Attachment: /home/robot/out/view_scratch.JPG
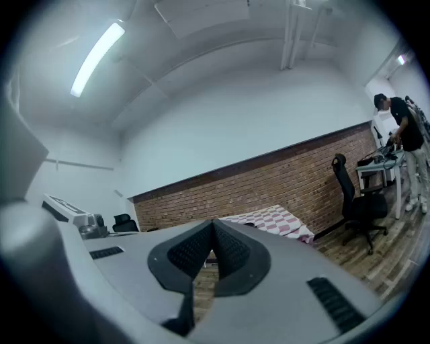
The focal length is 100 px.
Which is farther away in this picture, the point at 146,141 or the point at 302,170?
point at 146,141

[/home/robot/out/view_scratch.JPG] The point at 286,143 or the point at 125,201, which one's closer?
point at 286,143

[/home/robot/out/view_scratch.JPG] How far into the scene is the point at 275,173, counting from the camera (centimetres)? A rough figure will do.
120

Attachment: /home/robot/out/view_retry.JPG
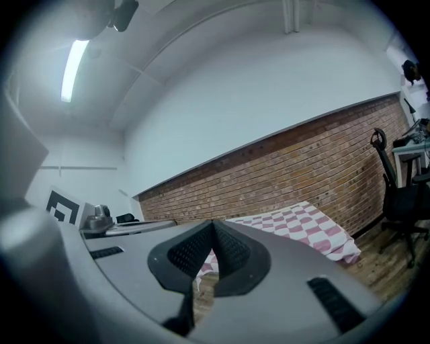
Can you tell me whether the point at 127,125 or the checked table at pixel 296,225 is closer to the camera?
checked table at pixel 296,225

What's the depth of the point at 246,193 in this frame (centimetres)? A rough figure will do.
98

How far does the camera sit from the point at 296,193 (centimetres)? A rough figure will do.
78

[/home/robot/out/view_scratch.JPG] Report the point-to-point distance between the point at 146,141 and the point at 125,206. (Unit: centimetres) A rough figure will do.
159

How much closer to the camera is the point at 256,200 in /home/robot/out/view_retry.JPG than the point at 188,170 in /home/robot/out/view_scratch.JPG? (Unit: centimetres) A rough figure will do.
53

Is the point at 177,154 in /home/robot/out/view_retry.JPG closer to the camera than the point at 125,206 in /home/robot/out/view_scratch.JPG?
yes

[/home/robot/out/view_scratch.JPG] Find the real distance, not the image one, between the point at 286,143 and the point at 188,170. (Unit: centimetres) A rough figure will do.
137

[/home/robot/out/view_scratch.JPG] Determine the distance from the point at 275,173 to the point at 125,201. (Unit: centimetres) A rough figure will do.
304

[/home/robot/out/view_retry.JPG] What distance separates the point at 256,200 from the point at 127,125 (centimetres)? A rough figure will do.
329

